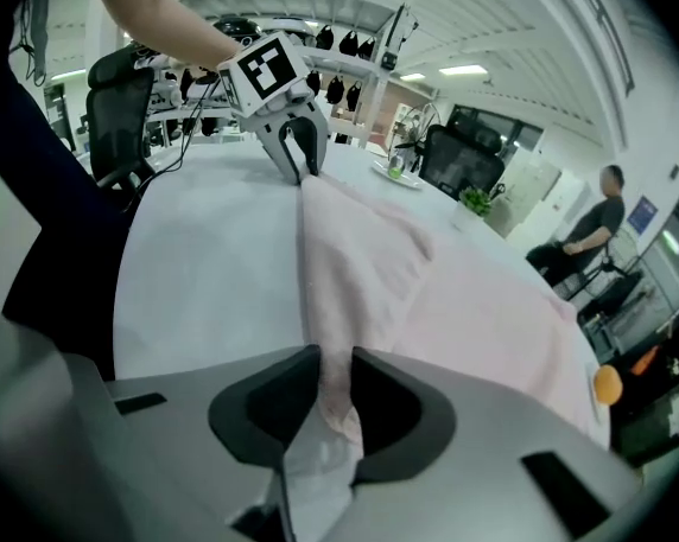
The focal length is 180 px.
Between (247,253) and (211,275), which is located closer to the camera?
(211,275)

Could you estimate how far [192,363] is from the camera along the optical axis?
0.087 meters

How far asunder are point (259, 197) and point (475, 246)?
1.220ft

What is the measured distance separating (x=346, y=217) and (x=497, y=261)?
31.0cm

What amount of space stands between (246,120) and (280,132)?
4.9 cm

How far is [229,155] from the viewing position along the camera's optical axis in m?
0.296

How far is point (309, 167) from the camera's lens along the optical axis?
25.0 centimetres

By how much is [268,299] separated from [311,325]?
0.127 feet

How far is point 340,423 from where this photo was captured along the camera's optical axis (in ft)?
0.309

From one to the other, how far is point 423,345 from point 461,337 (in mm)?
49

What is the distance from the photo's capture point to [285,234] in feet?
0.596

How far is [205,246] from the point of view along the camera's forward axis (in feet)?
0.476

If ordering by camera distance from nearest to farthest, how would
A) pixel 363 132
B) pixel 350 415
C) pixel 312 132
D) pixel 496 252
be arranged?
pixel 350 415
pixel 312 132
pixel 496 252
pixel 363 132

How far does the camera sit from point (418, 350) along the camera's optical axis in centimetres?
13.3

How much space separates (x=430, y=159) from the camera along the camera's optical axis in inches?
34.41

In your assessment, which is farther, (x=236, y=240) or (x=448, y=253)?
(x=448, y=253)

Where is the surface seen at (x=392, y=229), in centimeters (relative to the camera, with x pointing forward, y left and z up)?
(20.5, -6.3, 4.9)

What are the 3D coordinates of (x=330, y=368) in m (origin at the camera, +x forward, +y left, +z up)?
(0.106, 0.005, -0.062)

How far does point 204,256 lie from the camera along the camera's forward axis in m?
0.138

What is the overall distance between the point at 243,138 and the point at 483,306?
2.500 metres

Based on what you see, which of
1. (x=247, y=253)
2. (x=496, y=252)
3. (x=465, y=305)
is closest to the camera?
(x=247, y=253)

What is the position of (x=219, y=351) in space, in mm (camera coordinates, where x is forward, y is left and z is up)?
(97, 77, -53)

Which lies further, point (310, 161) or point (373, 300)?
point (310, 161)
